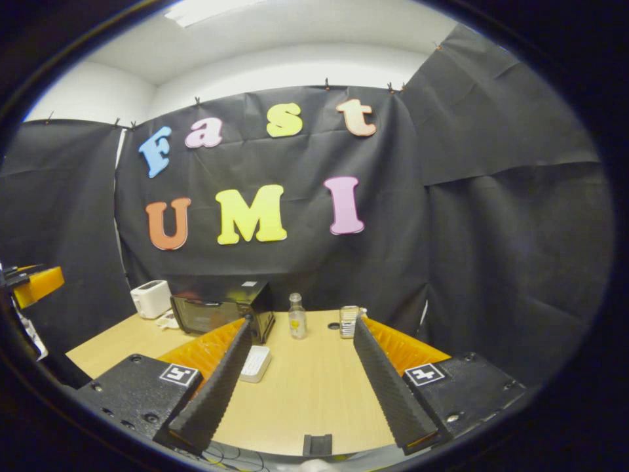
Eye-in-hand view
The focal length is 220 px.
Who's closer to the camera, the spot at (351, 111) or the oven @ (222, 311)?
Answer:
Going with the oven @ (222, 311).
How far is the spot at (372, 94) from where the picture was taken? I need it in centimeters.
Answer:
Approximately 94.4cm.
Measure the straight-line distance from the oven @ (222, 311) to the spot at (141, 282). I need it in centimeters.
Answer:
Around 71.9cm, point to point.
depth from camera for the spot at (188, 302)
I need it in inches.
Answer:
About 22.9in from the camera.
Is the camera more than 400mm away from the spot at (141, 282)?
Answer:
yes
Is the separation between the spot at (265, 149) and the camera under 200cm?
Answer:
yes
